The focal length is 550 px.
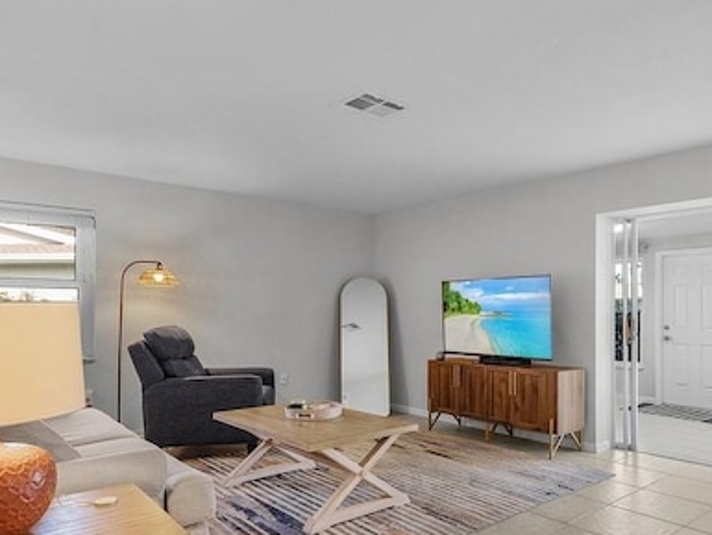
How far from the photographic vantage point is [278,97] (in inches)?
130

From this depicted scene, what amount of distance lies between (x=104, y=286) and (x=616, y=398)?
15.1 feet

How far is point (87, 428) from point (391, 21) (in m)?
2.55

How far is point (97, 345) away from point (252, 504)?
247 centimetres

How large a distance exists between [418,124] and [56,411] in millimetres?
2847

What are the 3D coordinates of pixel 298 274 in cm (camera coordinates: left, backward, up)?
(60, -626, -10)

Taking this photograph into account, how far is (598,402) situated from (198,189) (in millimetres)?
4234

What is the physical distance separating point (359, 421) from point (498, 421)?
180 cm

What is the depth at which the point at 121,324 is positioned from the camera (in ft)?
16.9

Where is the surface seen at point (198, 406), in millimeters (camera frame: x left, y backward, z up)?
(1171, -4339, -1073)

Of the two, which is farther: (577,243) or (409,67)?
(577,243)

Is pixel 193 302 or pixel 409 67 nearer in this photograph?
pixel 409 67

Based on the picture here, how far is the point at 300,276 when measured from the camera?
247 inches

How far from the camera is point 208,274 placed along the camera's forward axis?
223 inches

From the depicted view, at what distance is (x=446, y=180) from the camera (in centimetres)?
511

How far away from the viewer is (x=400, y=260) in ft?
21.3

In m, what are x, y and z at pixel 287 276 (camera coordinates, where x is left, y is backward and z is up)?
(0.71, -6.18, -0.12)

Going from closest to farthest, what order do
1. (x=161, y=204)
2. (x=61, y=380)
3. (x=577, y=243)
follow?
(x=61, y=380), (x=577, y=243), (x=161, y=204)

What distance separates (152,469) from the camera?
2283mm

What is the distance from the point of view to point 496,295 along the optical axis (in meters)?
4.96

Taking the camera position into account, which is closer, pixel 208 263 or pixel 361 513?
pixel 361 513

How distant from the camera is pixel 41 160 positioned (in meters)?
4.88

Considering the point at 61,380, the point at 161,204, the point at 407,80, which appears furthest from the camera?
the point at 161,204
